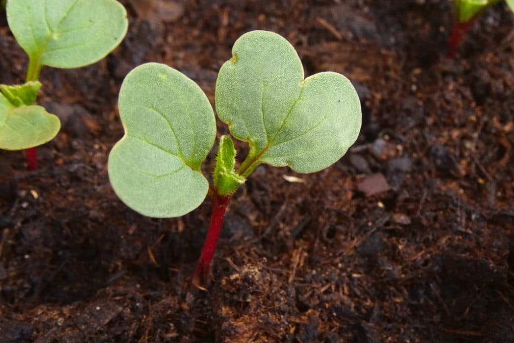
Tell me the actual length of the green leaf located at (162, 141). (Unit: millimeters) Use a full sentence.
The estimate for the length of the green leaf located at (162, 141) is 23 mm.
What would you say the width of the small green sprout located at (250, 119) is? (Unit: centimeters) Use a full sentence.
The physical width of the small green sprout located at (250, 119) comes out to 4.0 cm.
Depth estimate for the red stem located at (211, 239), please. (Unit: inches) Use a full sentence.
From the lens, the red stem located at (211, 239) is about 5.4 in away.
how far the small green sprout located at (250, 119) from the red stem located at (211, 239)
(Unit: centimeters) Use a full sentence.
The small green sprout located at (250, 119) and the red stem located at (211, 239) sit about 2.2 cm from each other.
